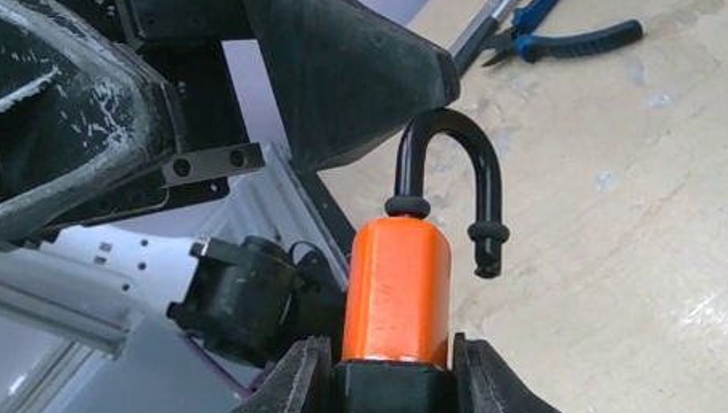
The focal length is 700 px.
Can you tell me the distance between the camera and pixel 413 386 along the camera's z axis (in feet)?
0.371

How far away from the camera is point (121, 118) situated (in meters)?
0.130

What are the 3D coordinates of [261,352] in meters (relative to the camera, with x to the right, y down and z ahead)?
(-0.074, 0.106, 0.513)

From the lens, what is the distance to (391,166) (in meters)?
0.666

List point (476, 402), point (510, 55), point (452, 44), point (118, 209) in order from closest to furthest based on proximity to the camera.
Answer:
point (476, 402)
point (118, 209)
point (510, 55)
point (452, 44)

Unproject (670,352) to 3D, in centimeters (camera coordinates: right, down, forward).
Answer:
(18.5, 8.8, 41.0)

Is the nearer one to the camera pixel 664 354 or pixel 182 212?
pixel 664 354

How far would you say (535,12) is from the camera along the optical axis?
0.604m

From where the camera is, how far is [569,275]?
1.579 ft

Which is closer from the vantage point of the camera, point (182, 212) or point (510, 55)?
point (510, 55)

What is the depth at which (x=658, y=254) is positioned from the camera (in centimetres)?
44.2

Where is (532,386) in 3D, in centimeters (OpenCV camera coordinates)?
(11.4, 12.1, 46.3)

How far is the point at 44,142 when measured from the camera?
0.506ft

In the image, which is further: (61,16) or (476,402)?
(61,16)

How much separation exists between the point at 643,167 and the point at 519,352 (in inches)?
6.13

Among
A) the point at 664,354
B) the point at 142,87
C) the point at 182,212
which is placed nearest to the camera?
the point at 142,87

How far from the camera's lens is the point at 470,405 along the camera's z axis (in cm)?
10.1

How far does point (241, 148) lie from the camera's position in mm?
231

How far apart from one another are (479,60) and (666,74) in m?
0.191

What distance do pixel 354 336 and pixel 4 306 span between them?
2.490ft

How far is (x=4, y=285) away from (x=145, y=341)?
6.35 inches

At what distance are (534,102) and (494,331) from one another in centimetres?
19.8

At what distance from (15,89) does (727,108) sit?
0.437 metres
